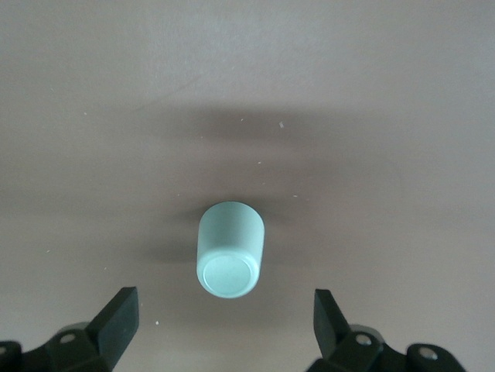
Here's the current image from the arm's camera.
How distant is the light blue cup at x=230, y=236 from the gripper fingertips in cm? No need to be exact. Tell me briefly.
The fingertips are 12 centimeters from the light blue cup at x=230, y=236.
